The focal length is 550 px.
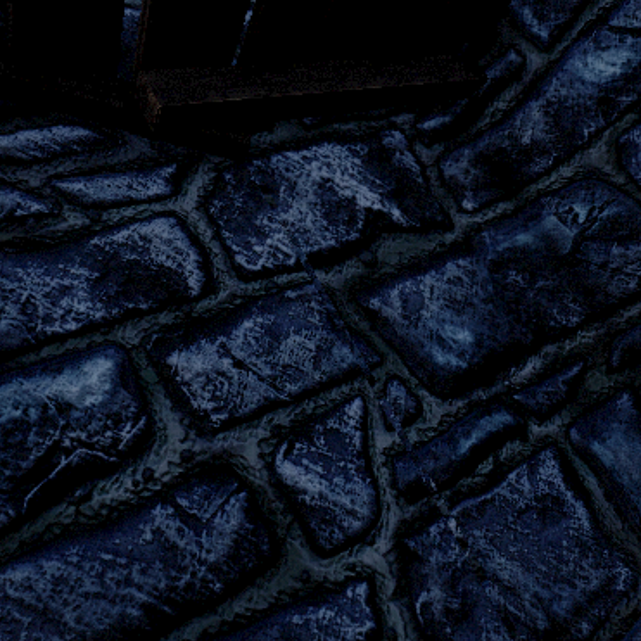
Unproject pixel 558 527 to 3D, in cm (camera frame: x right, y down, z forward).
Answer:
(81, 71, 193)

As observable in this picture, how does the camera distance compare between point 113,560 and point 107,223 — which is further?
point 107,223

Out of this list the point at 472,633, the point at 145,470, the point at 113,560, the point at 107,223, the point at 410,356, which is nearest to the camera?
the point at 113,560

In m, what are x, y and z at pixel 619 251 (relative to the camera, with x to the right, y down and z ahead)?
(1.22, -0.29, 2.31)

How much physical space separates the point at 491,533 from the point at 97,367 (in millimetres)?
1338

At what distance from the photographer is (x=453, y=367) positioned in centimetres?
208

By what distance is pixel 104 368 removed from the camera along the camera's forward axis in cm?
157

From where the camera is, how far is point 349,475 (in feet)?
5.64

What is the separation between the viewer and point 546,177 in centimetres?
245

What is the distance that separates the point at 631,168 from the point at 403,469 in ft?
4.92

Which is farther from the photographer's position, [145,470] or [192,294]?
[192,294]

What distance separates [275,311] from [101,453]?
0.72 m

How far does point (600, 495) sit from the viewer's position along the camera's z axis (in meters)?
2.07

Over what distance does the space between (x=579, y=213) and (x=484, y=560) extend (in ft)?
4.85

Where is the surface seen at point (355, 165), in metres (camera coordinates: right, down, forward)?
(0.15, -0.68, 2.39)

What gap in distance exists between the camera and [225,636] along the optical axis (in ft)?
4.56

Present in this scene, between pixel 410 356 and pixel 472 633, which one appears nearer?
pixel 472 633

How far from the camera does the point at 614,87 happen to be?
7.15 ft

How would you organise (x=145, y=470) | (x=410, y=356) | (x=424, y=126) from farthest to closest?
1. (x=424, y=126)
2. (x=410, y=356)
3. (x=145, y=470)

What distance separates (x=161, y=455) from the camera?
1.52 meters

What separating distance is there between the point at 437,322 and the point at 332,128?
0.99 metres

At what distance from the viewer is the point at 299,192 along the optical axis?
2.19 metres

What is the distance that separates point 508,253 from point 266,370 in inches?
50.4
